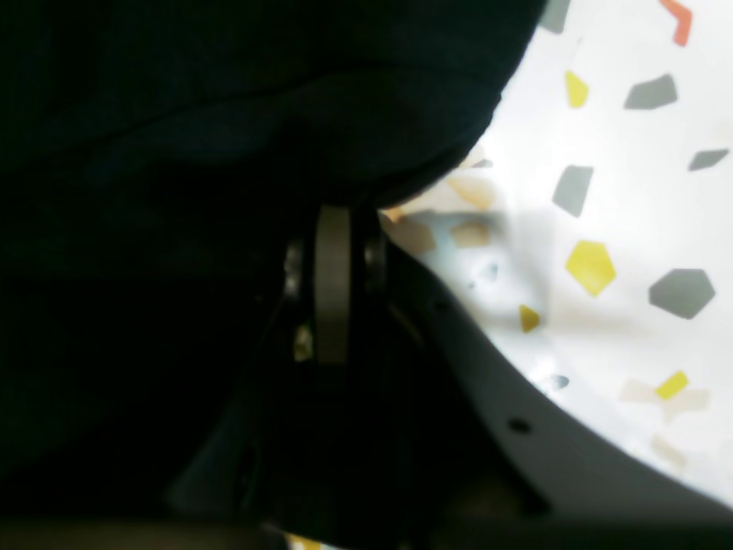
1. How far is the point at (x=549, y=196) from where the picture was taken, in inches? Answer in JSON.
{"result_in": 4.1}
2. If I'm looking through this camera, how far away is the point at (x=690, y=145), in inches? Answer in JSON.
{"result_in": 3.8}
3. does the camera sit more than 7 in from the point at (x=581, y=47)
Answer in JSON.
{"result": false}
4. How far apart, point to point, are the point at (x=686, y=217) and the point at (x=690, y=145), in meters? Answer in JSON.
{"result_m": 0.016}
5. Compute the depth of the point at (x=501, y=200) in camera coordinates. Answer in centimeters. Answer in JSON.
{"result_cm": 10.6}
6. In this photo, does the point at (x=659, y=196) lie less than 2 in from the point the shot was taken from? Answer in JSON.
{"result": false}
